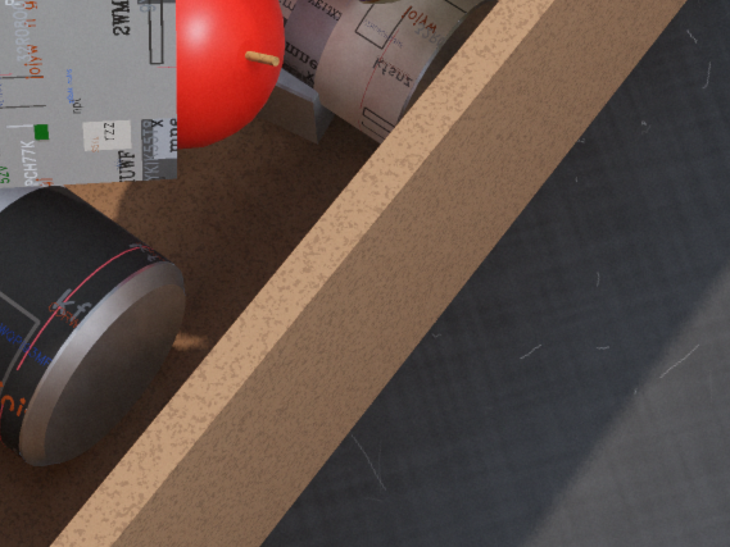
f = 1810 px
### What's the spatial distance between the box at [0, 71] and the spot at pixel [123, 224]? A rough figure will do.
The actual distance between the box at [0, 71] and the spot at pixel [123, 224] is close to 5in.

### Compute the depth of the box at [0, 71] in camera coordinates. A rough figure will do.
Looking through the camera, the box at [0, 71] is about 17in away.

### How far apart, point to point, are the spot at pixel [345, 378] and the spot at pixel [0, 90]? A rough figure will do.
A string stretched from the spot at pixel [345, 378] to the spot at pixel [0, 90] would measure 5in.

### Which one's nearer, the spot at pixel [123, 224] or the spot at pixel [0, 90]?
Comparing the spot at pixel [123, 224] with the spot at pixel [0, 90], the nearer to the camera is the spot at pixel [0, 90].

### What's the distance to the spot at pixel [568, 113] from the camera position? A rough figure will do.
From the lens, the spot at pixel [568, 113] is about 20in away.

